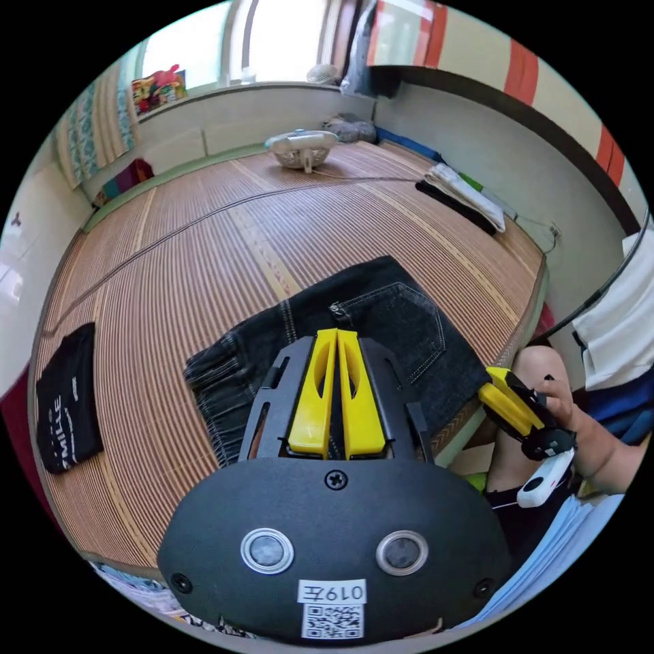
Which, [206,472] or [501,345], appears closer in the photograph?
[206,472]

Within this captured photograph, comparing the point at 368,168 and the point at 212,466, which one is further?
the point at 368,168

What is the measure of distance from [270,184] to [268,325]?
0.644 meters

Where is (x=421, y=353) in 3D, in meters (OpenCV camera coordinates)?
(0.137, 0.032, 0.271)

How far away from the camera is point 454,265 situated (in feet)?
1.448

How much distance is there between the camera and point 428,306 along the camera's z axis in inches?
12.08

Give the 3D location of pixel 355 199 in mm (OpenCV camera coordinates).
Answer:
(78, -440, 542)

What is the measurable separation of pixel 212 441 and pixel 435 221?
82.4 cm

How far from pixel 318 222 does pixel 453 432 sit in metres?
0.561

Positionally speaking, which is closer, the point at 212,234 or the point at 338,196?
the point at 212,234

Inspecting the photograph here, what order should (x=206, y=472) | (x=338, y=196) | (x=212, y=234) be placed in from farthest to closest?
(x=338, y=196)
(x=212, y=234)
(x=206, y=472)

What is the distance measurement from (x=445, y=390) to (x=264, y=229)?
1.667ft

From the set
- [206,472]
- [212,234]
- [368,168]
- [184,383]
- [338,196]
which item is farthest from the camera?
[368,168]

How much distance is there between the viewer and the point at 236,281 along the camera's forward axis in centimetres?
33.5

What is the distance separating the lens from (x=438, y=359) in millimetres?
270

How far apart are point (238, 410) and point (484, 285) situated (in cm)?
63.1

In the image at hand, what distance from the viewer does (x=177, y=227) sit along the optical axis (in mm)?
416

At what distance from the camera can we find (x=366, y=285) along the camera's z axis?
0.310 metres

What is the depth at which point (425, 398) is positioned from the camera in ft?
0.791

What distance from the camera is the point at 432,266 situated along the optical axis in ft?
1.390

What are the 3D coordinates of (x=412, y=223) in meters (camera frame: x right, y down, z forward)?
(0.255, -0.346, 0.514)

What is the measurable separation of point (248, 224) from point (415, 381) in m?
0.520

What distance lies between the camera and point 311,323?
0.271m
